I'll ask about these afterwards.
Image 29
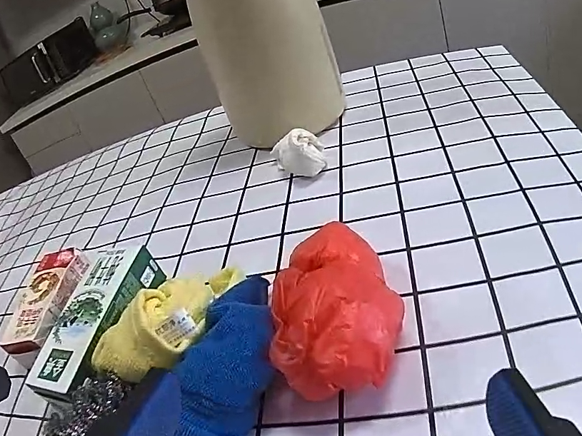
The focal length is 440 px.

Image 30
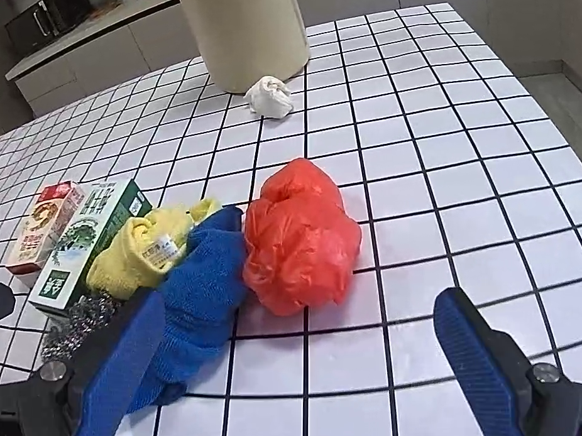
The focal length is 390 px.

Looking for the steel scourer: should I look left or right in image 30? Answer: left
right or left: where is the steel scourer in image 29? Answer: left
